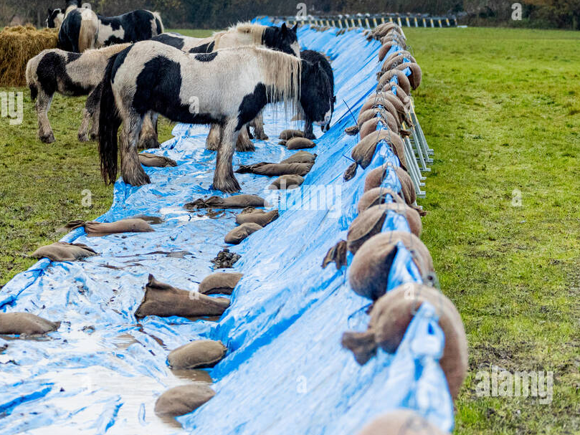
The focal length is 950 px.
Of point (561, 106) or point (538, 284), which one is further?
point (561, 106)

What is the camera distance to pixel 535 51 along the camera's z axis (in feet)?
98.0

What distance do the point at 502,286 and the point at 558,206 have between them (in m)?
3.12

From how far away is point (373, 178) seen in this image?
241 inches

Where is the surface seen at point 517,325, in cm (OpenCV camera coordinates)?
(153, 73, 635)

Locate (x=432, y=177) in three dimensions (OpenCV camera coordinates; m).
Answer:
(1.71, -0.48, 11.37)

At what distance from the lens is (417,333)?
3.21 m

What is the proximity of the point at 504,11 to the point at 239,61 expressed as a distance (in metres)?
47.3

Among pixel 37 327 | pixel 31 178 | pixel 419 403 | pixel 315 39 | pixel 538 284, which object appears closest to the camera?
pixel 419 403

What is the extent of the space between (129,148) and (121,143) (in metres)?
0.24

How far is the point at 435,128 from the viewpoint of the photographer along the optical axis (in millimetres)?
14745

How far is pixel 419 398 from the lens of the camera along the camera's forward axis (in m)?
2.81

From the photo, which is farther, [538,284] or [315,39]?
[315,39]

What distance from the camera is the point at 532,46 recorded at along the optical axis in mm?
32738

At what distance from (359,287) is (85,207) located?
625 cm

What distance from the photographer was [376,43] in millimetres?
16311

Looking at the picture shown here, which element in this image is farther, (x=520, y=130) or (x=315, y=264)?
(x=520, y=130)

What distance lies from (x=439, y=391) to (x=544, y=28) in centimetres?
5242

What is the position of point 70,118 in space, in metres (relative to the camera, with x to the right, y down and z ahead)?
(-3.66, -1.65, 15.95)

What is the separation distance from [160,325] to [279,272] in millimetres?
926

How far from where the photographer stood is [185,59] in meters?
10.6

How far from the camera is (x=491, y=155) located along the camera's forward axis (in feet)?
41.9

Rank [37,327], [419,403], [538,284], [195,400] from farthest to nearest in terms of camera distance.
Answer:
1. [538,284]
2. [37,327]
3. [195,400]
4. [419,403]
